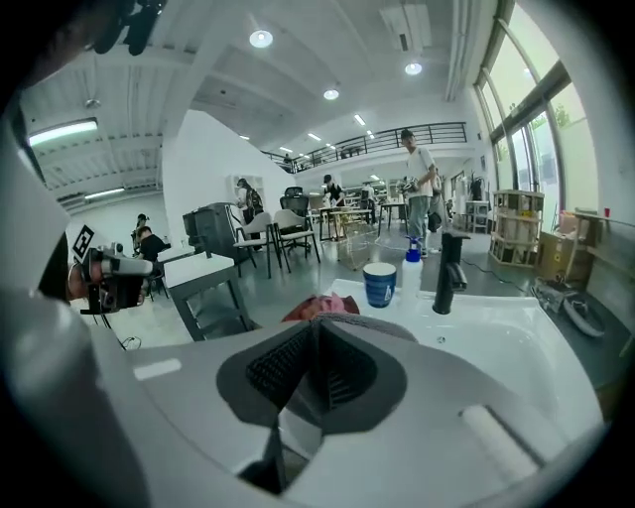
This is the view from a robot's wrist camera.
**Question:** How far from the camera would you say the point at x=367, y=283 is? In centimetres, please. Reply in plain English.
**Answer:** From the viewpoint of this photo, the point at x=367, y=283 is 33 cm away.

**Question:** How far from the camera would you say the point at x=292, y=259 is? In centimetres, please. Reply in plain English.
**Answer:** From the viewpoint of this photo, the point at x=292, y=259 is 238 cm away.

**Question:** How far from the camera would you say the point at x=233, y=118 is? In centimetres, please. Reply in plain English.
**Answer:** From the viewpoint of this photo, the point at x=233, y=118 is 512 cm away.

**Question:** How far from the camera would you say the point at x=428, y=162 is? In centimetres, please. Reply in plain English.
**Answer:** From the viewpoint of this photo, the point at x=428, y=162 is 133 cm away.

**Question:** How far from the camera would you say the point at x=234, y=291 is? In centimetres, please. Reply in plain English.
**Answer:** From the viewpoint of this photo, the point at x=234, y=291 is 86 cm away.

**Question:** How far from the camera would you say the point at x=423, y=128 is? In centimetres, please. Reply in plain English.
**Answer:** From the viewpoint of this photo, the point at x=423, y=128 is 403 cm away.

